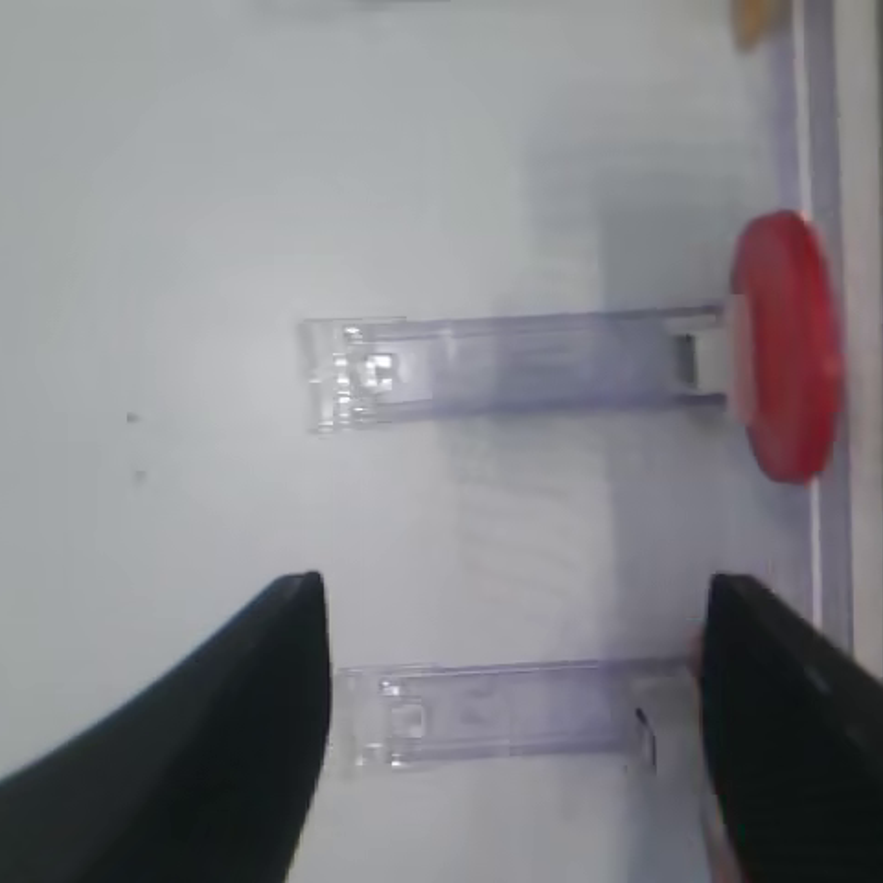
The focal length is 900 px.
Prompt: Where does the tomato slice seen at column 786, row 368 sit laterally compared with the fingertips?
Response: 7.7 cm to the right to line up with the tomato slice seen at column 786, row 368.

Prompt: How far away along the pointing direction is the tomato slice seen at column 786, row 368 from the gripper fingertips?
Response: About 13.5 cm, forward only.

